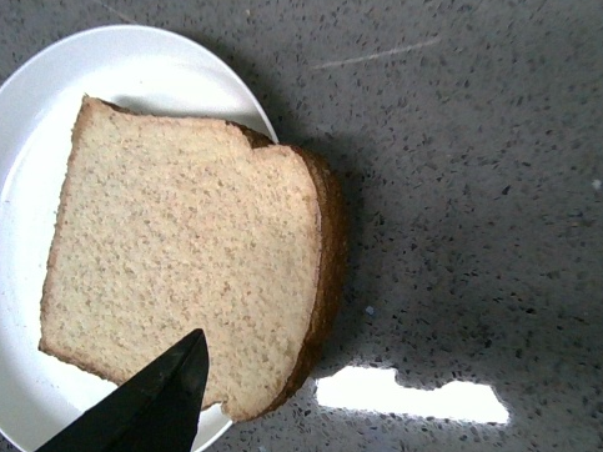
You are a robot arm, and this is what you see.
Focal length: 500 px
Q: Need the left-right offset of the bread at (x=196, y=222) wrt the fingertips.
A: Left by 0.067 meters
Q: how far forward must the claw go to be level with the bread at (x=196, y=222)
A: 0.079 meters
